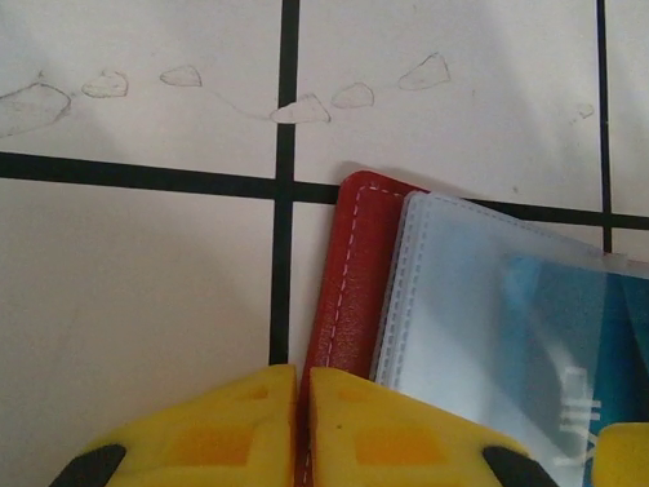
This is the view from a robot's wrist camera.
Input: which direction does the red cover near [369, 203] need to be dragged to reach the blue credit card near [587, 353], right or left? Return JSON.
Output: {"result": "right"}
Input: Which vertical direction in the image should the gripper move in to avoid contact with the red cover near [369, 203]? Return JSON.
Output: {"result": "down"}
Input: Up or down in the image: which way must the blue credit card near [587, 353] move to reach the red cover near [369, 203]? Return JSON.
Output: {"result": "up"}
